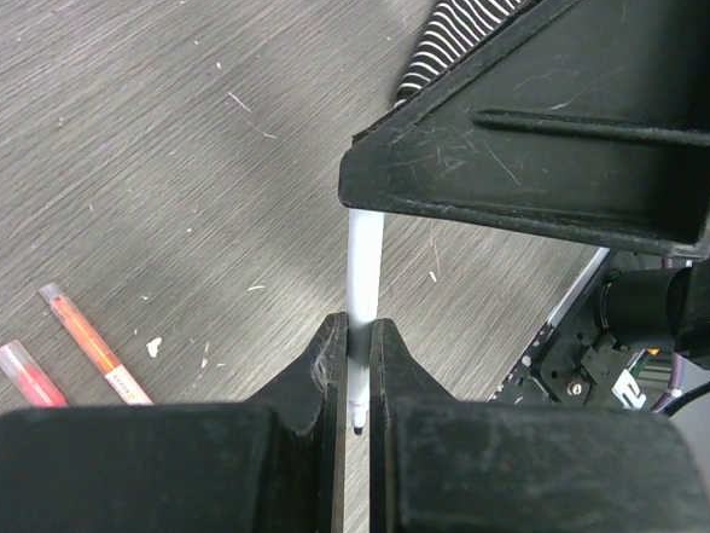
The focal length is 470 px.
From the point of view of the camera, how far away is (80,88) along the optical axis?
0.256 metres

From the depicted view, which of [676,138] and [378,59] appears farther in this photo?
[378,59]

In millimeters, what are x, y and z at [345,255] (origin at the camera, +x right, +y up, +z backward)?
(-6, 7, -308)

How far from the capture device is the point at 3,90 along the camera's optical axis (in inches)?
9.53

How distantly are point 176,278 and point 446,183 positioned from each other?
7.88 inches

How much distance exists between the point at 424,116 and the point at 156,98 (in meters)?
0.220

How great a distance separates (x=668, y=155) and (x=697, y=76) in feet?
0.052

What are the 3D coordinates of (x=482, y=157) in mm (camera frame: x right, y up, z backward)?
(29, 25, -107)

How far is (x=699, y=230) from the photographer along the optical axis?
0.094m

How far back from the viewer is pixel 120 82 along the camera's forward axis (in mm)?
265

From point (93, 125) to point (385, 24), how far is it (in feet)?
0.679

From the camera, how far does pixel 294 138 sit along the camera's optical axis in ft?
0.992

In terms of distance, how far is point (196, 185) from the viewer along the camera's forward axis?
27.6 cm

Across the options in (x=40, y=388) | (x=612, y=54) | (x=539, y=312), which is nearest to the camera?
(x=612, y=54)

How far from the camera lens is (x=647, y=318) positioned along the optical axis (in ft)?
1.118

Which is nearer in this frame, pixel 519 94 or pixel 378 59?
pixel 519 94

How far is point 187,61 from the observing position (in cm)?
28.0

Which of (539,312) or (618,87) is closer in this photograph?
(618,87)

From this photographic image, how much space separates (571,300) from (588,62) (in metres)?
0.320

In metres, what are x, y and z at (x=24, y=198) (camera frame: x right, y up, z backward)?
(-0.169, 0.035, -0.241)

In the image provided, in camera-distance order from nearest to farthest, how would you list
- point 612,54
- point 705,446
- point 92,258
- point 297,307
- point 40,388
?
1. point 612,54
2. point 40,388
3. point 92,258
4. point 297,307
5. point 705,446

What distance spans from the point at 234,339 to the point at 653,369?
1.193 ft

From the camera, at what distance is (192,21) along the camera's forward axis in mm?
284
